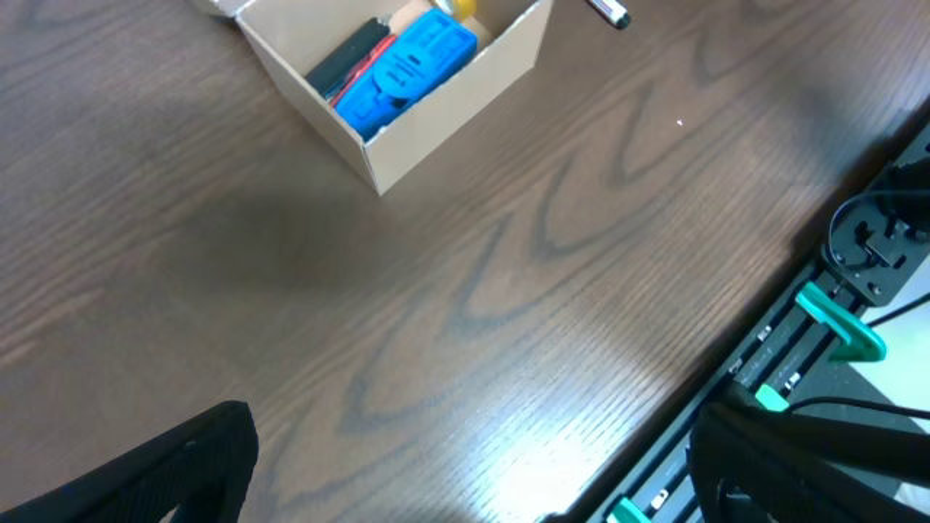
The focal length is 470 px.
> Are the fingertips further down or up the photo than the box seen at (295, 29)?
down
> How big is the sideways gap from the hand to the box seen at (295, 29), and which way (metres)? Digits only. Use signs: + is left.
0.139
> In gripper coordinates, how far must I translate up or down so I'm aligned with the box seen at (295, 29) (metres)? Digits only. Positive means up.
0.074
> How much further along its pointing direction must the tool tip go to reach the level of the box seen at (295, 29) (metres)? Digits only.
0.349
